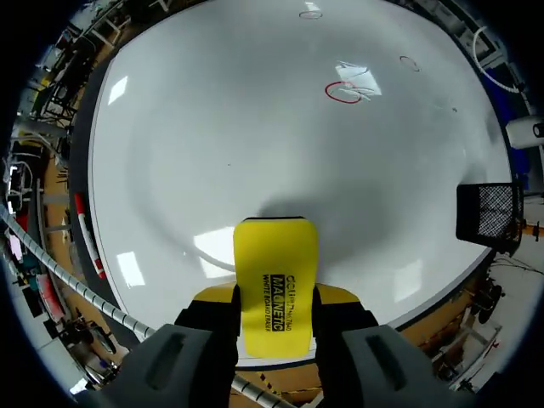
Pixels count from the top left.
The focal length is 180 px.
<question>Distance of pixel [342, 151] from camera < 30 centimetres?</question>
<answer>yes</answer>
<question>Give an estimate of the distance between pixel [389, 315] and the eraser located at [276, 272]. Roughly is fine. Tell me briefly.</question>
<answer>Pixel [389, 315] and the eraser located at [276, 272] sit about 0.17 metres from each other.</answer>
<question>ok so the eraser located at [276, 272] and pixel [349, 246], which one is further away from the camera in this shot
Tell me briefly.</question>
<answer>Comparing pixel [349, 246] and the eraser located at [276, 272], the more distant object is pixel [349, 246].</answer>
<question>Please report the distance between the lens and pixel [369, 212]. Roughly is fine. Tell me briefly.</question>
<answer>The distance between the lens and pixel [369, 212] is 0.14 metres.</answer>
